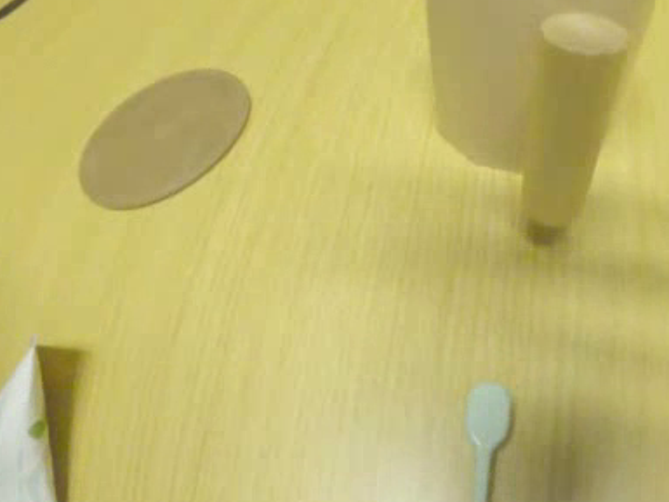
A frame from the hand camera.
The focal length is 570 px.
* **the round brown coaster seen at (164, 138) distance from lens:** 29 centimetres
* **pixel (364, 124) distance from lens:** 26 centimetres
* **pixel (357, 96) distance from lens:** 27 centimetres
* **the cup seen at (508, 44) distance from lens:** 16 centimetres
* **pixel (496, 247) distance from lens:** 20 centimetres
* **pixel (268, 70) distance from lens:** 30 centimetres
